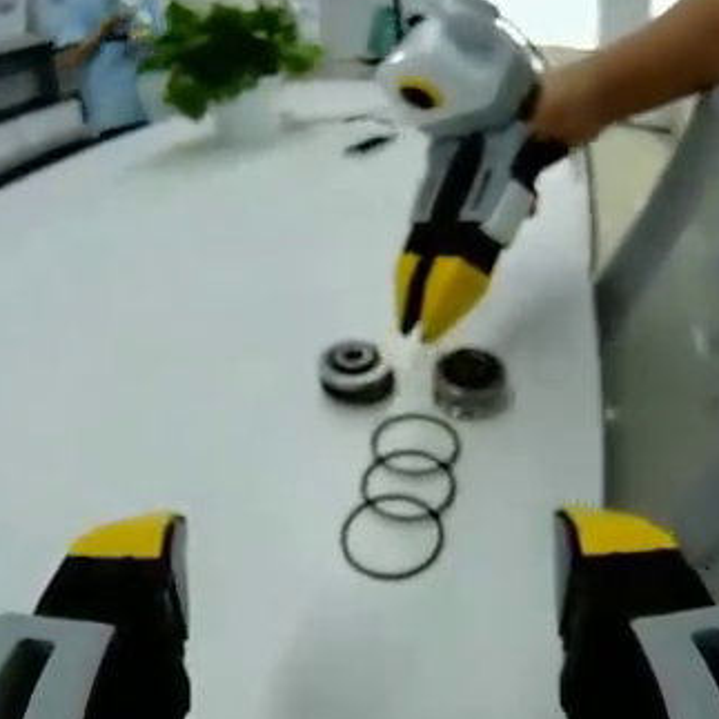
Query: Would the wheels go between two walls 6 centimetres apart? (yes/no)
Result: Yes
